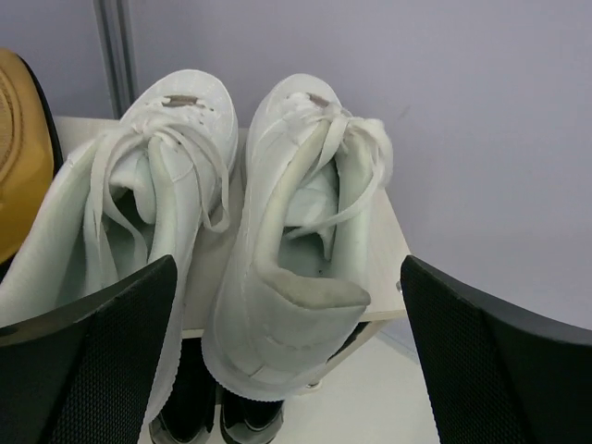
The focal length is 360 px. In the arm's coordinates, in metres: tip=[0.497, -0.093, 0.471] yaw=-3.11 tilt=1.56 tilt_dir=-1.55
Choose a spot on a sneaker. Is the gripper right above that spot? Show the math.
Sneaker: at (292, 298)
Spot straight below the gripper: (287, 271)
Error right in the picture ≈ 0.003 m
Error up in the picture ≈ -0.012 m
Picture right, in the arm's axes = (cos(yaw), sin(yaw)) = (cos(-3.11), sin(-3.11)) = (-1.000, -0.032)
Picture up, in the arm's axes = (-sin(yaw), cos(yaw)) = (0.032, -1.000)
Move = error right * picture right + error up * picture up = 0.003 * (-1.000, -0.032) + (-0.012) * (0.032, -1.000) = (-0.003, 0.012) m
Goal = tip + move = (0.497, -0.093) + (-0.003, 0.012) = (0.494, -0.081) m
Distance to move = sqrt((-0.003)^2 + 0.012^2) = 0.012 m
Lined up (within 0.02 m)? 0.012 < 0.02, so yes
